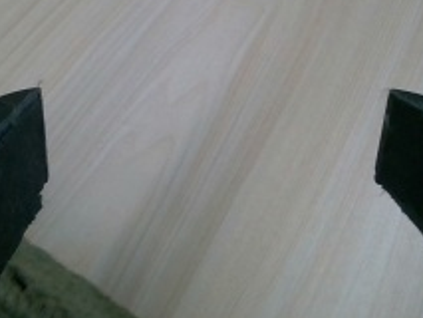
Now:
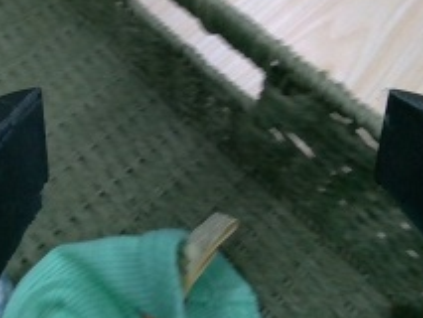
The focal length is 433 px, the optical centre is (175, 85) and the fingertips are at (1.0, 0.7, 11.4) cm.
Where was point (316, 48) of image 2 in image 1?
[153, 119]
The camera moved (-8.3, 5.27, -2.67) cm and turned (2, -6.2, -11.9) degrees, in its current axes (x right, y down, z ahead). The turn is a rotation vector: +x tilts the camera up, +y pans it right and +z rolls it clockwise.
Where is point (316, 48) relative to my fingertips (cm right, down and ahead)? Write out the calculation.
Match in image 1: (153, 119)
Lens distortion: small
Corrected for the turn = (153, 119) rotated by (-2, 6.2, 11.9) degrees = (191, 134)
Shift in x = 191 − 316 = -125 px
Pixels from centre = 191 − 175 = 16 px
Depth = (focal length × move right − pixels from centre × move ahead) ÷ shift = (433 × (-8.3) − 16 × (-2.67)) ÷ (-125) = (-3593.9 − (-42.72)) ÷ (-125) = -3551.18 ÷ (-125) = 28.4 cm
Right of the camera = (x − centre x) × depth ÷ focal length = (316 − 175) × 28.4 ÷ 433 = 9.2 cm
Down from the camera = (y − centre y) × depth ÷ focal length = (48 − 85) × 28.4 ÷ 433 = -2.4 cm
Offset = (right, down, depth) − fingertips = (9.2, -2.4, 28.4) − (1.0, 0.7, 11.4) = (8.2, -3.1, 17.0) cm
Between the fingers? no
